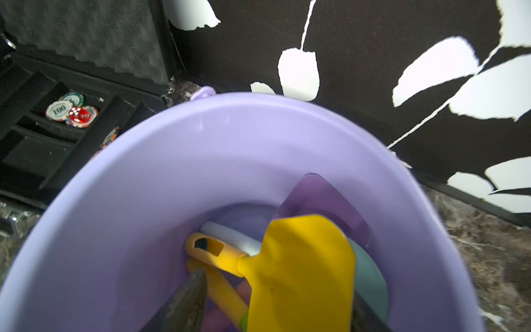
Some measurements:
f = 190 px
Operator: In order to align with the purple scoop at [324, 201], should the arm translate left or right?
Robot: Right.
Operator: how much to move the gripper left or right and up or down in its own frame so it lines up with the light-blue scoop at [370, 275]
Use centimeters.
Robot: Right: 7.0 centimeters, down: 2.4 centimeters.
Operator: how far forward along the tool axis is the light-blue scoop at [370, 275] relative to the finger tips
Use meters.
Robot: 0.018 meters.
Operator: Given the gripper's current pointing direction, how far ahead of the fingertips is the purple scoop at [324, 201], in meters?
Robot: 0.070 meters.
